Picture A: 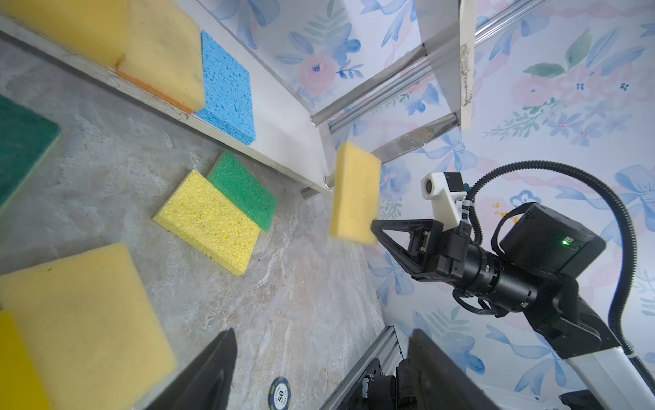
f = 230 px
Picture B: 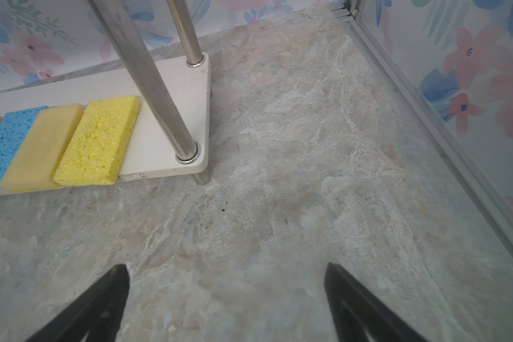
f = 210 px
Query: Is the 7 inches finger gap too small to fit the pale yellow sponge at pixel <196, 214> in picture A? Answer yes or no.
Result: no
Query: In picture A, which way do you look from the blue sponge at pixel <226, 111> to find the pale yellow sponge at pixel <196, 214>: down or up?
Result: down
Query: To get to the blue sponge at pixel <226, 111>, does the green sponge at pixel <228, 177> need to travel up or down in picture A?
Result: up
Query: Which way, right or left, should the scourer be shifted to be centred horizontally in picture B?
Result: right
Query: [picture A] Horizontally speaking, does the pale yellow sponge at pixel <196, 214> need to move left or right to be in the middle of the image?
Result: right
